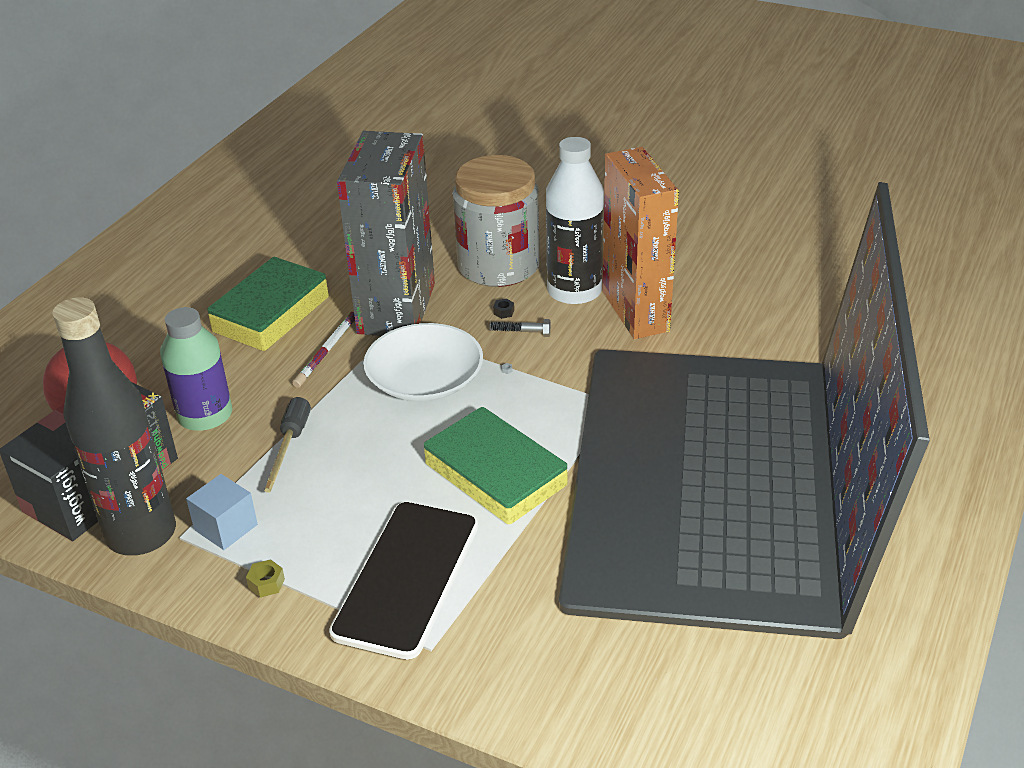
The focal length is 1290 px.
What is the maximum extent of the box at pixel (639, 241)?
Approximately 0.18m.
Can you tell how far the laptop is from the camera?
Approximately 1.11m.
